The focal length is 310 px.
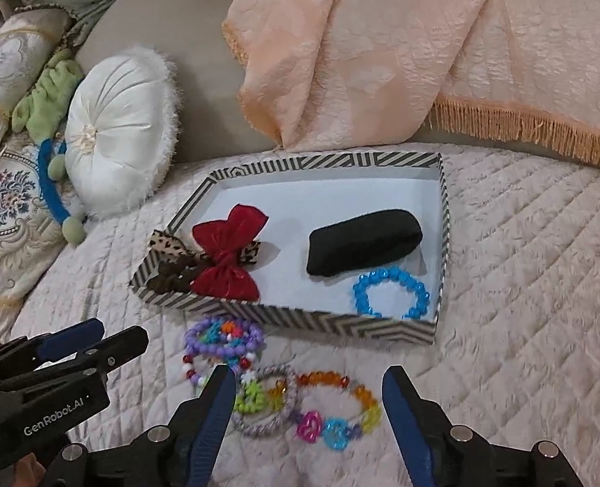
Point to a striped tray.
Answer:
[443,218]

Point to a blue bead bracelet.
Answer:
(390, 294)

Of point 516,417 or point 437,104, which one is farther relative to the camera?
point 437,104

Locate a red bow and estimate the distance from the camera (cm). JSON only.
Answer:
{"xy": [229, 251], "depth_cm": 30.7}

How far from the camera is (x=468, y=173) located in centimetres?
34.7

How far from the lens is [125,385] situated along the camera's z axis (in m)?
0.26

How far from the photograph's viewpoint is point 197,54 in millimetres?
512

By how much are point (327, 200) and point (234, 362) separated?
0.22 metres

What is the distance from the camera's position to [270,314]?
0.807 ft

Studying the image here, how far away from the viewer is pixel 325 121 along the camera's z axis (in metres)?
0.47

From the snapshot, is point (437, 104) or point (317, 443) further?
point (437, 104)

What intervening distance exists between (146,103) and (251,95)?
0.700 ft

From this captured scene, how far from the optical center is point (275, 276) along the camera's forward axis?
0.31 meters

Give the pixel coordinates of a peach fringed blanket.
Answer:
(453,37)

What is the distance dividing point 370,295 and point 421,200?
0.460 feet

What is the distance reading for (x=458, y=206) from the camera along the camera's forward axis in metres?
0.31

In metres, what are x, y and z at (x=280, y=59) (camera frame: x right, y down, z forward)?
(-0.030, -0.279, 0.410)

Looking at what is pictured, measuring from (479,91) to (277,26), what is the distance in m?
0.30

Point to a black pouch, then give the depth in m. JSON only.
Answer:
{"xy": [362, 241], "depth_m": 0.267}

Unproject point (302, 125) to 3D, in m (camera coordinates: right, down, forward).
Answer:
(0.004, -0.195, 0.490)

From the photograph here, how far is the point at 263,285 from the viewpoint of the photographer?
305 millimetres

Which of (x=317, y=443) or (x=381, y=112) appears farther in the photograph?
(x=381, y=112)

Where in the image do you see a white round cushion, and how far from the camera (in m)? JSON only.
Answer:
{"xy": [120, 132], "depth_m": 0.502}
